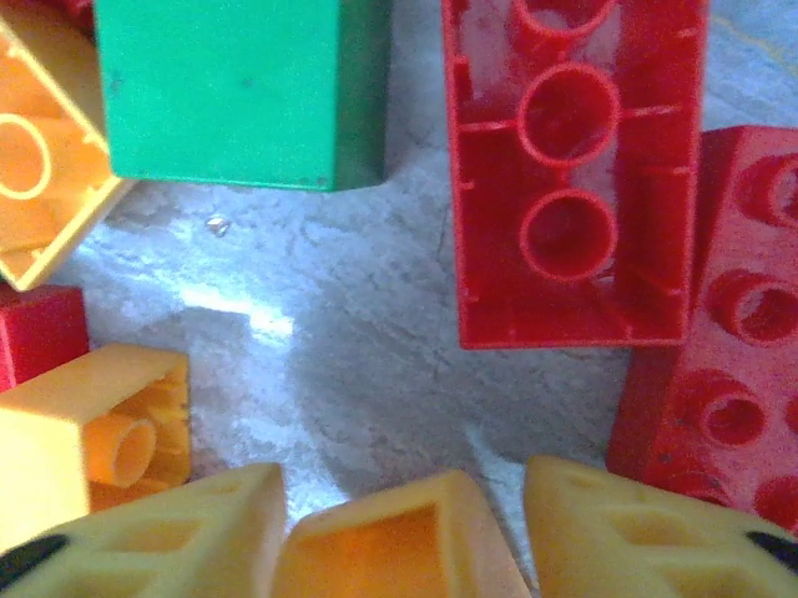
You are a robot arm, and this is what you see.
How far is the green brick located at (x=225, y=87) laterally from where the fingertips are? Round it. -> Left by 2 centimeters
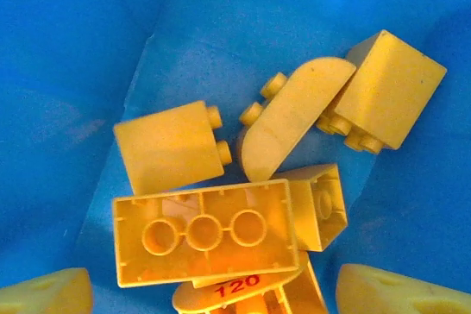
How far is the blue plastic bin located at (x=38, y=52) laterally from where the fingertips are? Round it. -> Left by 4 centimeters
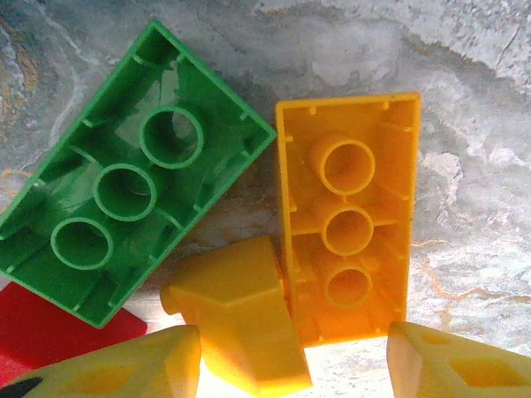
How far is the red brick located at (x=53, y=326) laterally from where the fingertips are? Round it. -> Left by 6 centimeters
